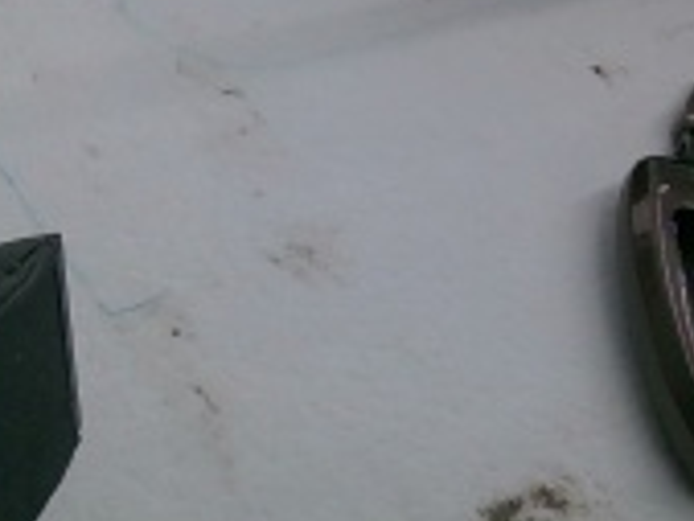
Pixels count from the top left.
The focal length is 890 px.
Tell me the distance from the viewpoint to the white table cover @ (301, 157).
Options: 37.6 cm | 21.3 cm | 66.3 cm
21.3 cm
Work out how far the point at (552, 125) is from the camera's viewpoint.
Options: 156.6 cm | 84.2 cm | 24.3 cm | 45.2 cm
24.3 cm
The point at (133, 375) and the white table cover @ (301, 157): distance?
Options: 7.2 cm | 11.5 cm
7.2 cm
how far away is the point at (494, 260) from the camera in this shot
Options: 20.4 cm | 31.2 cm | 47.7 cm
20.4 cm
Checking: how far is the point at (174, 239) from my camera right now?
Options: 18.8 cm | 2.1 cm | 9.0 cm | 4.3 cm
18.8 cm
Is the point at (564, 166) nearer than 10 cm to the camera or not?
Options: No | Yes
No
